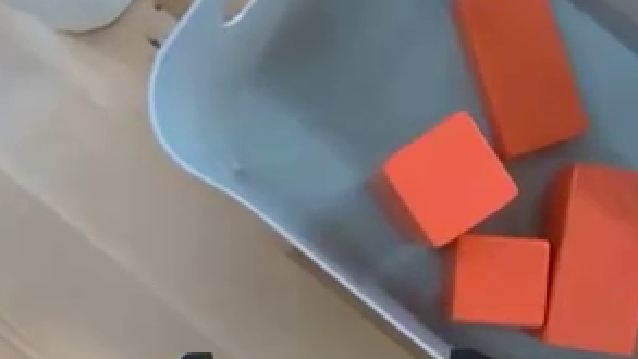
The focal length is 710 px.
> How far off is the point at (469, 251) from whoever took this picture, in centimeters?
23.5
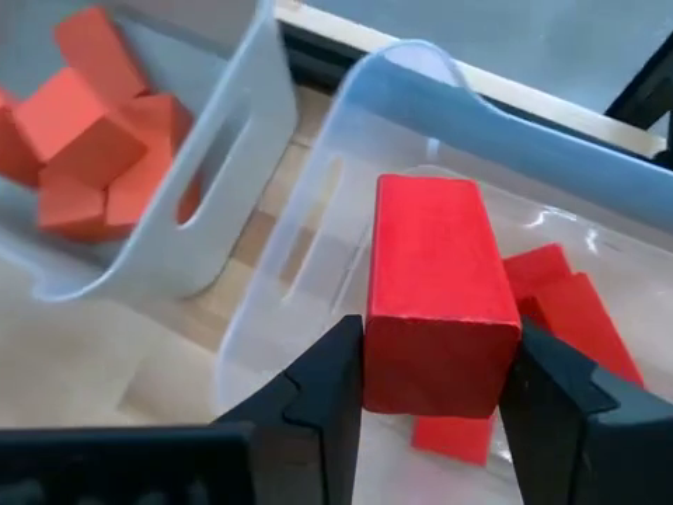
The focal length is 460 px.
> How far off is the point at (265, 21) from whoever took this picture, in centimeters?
16.5
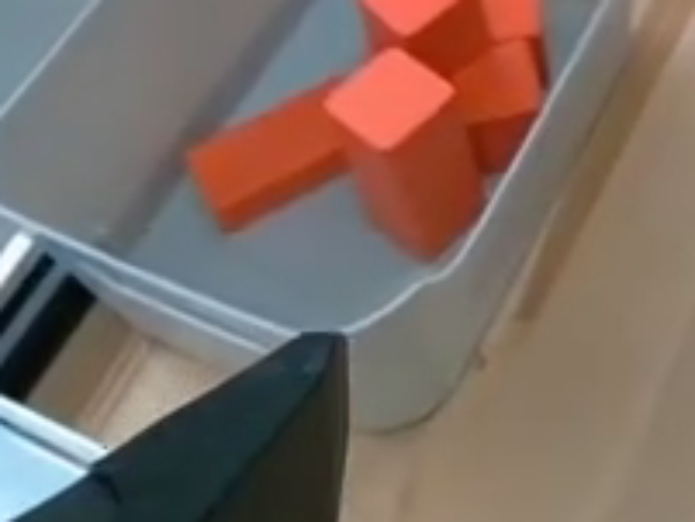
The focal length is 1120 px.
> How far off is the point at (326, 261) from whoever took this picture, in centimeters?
37.1
